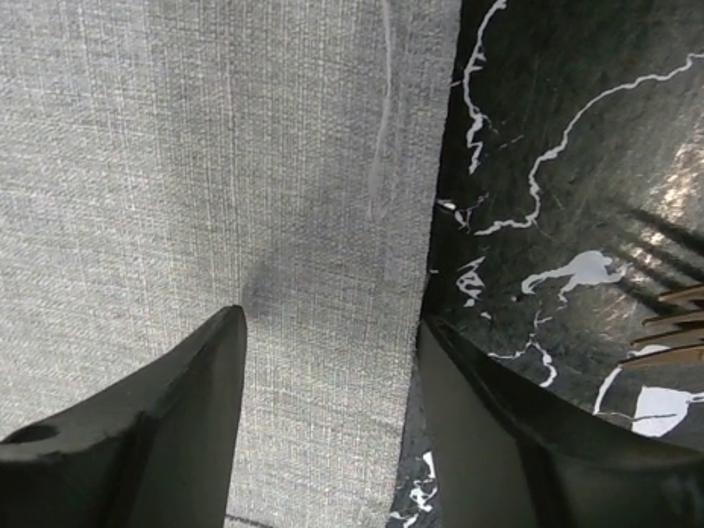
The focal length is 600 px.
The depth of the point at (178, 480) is 8.7 centimeters.
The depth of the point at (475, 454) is 8.7 centimeters.
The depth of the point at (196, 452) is 9.8 centimeters.
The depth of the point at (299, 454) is 18.2 centimeters.
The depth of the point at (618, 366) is 15.1 centimeters.
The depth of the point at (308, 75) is 12.3 centimeters.
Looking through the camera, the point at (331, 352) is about 16.0 centimeters away.
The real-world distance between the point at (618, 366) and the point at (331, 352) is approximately 7.3 centimeters.
